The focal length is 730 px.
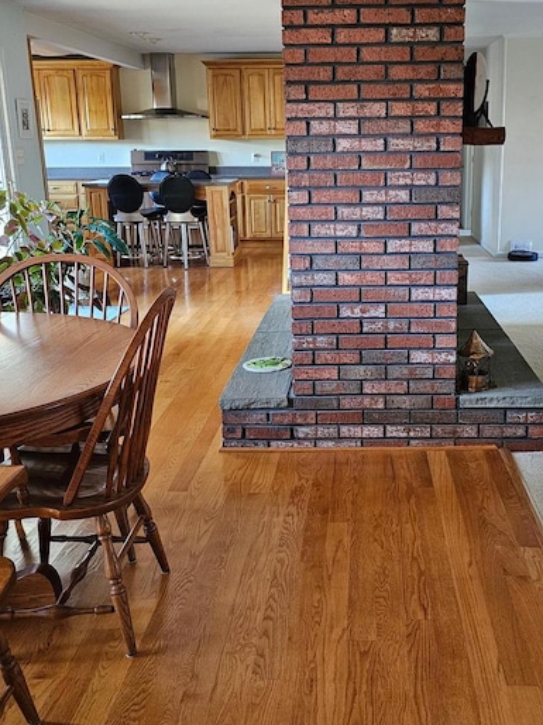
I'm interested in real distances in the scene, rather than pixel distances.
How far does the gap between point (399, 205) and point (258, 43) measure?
19.4 ft

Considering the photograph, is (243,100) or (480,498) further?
(243,100)

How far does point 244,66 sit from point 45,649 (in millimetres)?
7821

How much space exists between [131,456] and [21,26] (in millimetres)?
5040

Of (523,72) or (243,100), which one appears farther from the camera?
(243,100)

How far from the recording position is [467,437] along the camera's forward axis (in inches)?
120

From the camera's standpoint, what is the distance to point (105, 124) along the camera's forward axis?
29.4 feet

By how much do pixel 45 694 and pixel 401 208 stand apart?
205 centimetres

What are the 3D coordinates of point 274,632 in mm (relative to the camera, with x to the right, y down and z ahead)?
(12, 706, 1969)

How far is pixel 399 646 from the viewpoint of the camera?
6.14 ft

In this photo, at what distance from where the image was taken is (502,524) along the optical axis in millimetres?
2433

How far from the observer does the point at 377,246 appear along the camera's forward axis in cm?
294

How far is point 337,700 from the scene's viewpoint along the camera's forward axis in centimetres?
172

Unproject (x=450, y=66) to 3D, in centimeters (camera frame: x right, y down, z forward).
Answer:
(70, -115, 273)

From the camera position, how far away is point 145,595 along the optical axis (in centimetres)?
219

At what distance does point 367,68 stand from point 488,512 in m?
1.73

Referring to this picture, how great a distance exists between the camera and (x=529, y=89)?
7270mm

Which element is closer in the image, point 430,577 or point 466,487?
point 430,577

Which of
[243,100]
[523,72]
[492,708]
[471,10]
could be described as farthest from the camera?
[243,100]

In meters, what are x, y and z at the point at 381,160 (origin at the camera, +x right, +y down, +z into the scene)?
(0.44, -0.81, 2.85)

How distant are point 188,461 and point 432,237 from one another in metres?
1.35

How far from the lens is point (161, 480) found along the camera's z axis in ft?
9.55

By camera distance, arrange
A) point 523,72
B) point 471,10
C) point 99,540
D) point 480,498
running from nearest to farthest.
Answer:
1. point 99,540
2. point 480,498
3. point 471,10
4. point 523,72
